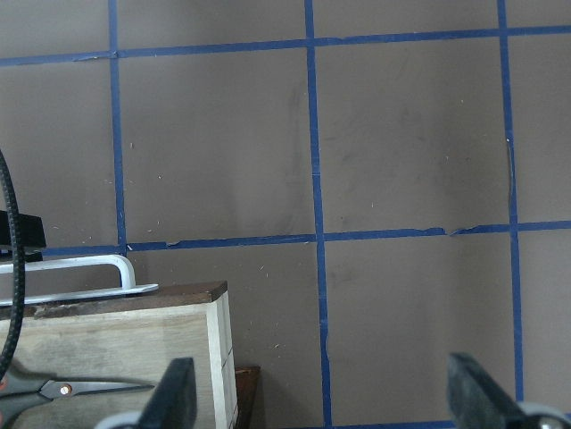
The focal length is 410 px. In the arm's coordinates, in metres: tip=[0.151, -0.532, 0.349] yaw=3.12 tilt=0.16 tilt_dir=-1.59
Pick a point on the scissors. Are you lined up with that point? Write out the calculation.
Scissors: pixel (24, 391)
Where the gripper would land: (300, 278)
Gap right in the image ≈ -0.246 m
Gap up in the image ≈ -0.078 m
Image right, in the arm's axes = (cos(yaw), sin(yaw)) = (cos(3.12), sin(3.12)) = (-1.000, 0.022)
Image up, in the arm's axes = (-sin(yaw), cos(yaw)) = (-0.022, -1.000)
Move = gap right * image right + gap up * image up = -0.246 * (-1.000, 0.022) + (-0.078) * (-0.022, -1.000) = (0.248, 0.073) m
Goal = tip + move = (0.151, -0.532) + (0.248, 0.073) = (0.399, -0.459) m
Distance to move = sqrt(0.248^2 + 0.073^2) = 0.259 m
Lined up (within 0.02 m)? 0.259 >= 0.02, so no
